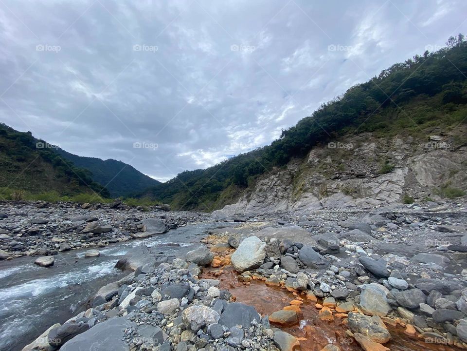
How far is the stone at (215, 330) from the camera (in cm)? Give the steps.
Opposite edges: (207, 331), (224, 331)
Real span ≈ 25.2 cm
Span in the image = 224 - 207 = 17 px
Focal length ≈ 190 px
Depth = focal length × real span / span in the image = 190 × 25.2 / 17 = 281.6 cm
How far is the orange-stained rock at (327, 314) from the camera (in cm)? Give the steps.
Opposite edges: (319, 315), (333, 315)
Real span ≈ 28.1 cm
Span in the image = 333 - 319 = 14 px
Depth = focal length × real span / span in the image = 190 × 28.1 / 14 = 381.4 cm
